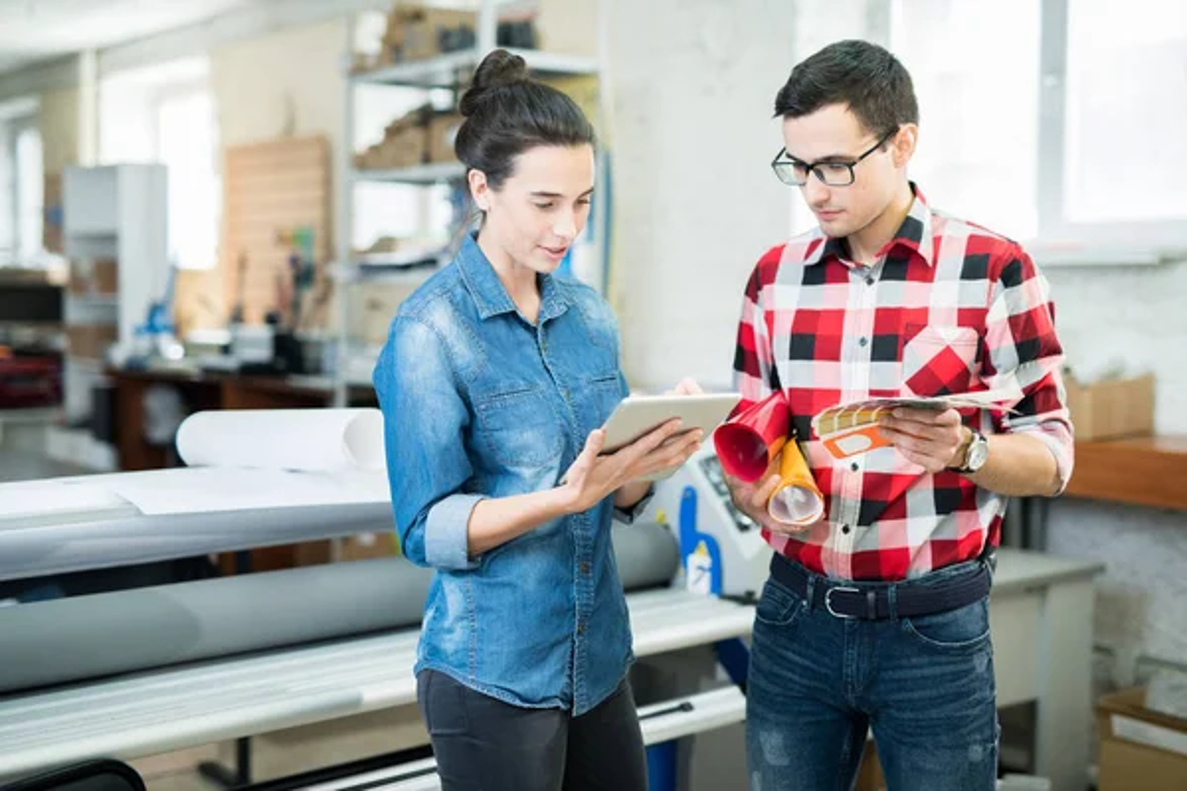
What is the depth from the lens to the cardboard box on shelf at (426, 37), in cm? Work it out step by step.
Edge pixels: (382, 36), (476, 36)
Real size across the line of sight ≈ 35.8 cm
Size in the image = 476 - 382 = 94 px
Focal length ≈ 1290 px
Distance from the camera = focal length * real size / size in the image = 1290 * 35.8 / 94 = 491.3 cm
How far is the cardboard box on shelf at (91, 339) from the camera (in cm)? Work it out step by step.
Edge pixels: (66, 339), (116, 339)
Real size across the line of sight ≈ 32.5 cm
Size in the image = 116 - 66 = 50 px
Distance from the camera = focal length * real size / size in the image = 1290 * 32.5 / 50 = 838.5 cm
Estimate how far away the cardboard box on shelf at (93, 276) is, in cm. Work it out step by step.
Edge pixels: (69, 276), (117, 276)
Real size across the line of sight ≈ 31.7 cm
Size in the image = 117 - 69 = 48 px
Distance from the camera = focal length * real size / size in the image = 1290 * 31.7 / 48 = 851.9 cm
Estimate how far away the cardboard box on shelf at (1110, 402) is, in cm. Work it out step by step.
Edge pixels: (1067, 403), (1155, 403)
Real size across the line of sight ≈ 20.2 cm
Size in the image = 1155 - 1067 = 88 px
Distance from the camera = focal length * real size / size in the image = 1290 * 20.2 / 88 = 296.1 cm
